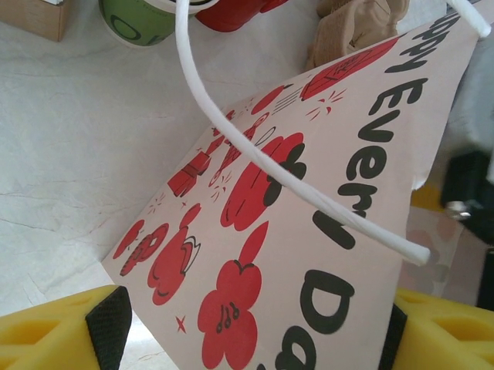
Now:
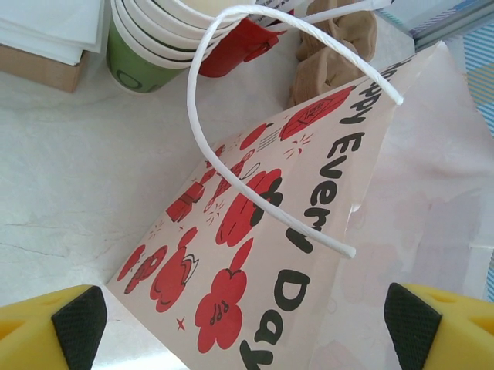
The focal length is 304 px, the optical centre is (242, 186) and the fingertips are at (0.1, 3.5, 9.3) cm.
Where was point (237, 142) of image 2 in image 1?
[248, 106]
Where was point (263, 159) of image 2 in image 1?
[280, 122]
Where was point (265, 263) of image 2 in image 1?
[286, 258]
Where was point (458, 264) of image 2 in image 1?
out of view
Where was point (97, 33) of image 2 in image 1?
out of view
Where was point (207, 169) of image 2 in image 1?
[214, 138]
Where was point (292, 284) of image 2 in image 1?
[327, 294]
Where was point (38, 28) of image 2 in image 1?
out of view
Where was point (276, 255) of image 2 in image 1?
[301, 248]
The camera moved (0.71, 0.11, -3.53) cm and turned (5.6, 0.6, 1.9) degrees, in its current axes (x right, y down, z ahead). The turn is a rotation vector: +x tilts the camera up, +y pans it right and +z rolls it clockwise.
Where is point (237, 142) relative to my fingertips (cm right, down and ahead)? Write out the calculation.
Match in image 1: (248, 106)
Lens distortion: small
With the camera's turn undone = (248, 106) rotated by (-5.6, -0.6, -1.9) degrees = (243, 137)
Disparity in x = 243 − 237 = 6 px, too small to triangulate
Estimated depth ≈ 31.2 cm
Right of the camera = (x − centre x) × depth ÷ focal length = (237 − 242) × 31.2 ÷ 304 = -0.5 cm
Down from the camera = (y − centre y) × depth ÷ focal length = (142 − 186) × 31.2 ÷ 304 = -4.5 cm
From the fingertips = (right, down, depth) − fingertips = (-0.5, -4.5, 31.2) − (0.1, 3.5, 9.3) = (-0.6, -8.0, 21.9) cm
If I closed now, would that point be between the fingertips? no
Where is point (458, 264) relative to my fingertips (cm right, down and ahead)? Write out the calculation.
Match in image 1: out of view, so can't triangulate
Estimated depth ≈ 19.8 cm
Right of the camera ≈ 14.3 cm
Down from the camera ≈ 5.2 cm
From the fingertips = (right, down, depth) − fingertips = (14.3, 5.2, 19.8) − (0.1, 3.5, 9.3) = (14.2, 1.7, 10.5) cm
If I closed now, would that point be between the fingertips? no
